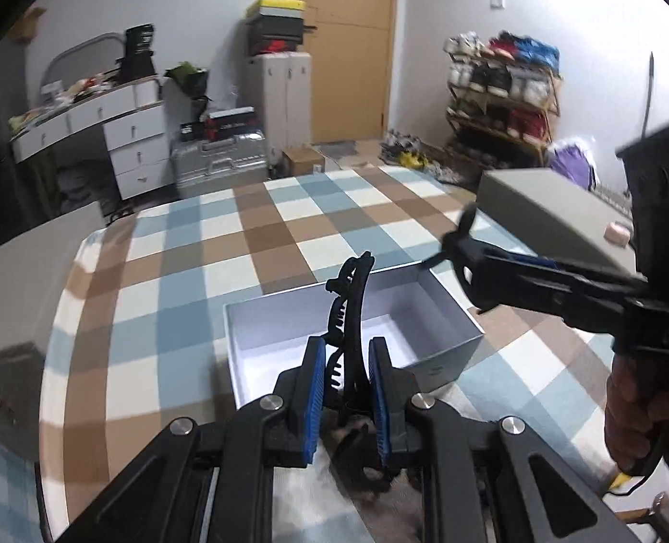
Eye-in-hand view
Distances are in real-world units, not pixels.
The estimated distance from the spot at [370, 502] to the spot at [155, 427] is 0.181 m.
The spot at [155, 427] appears at a camera distance of 0.190 m.
From the viewpoint of this photo, the spot at [370, 502] is 0.159 m away.
From the viewpoint of this photo, the spot at [187, 350] is 0.255 m away.
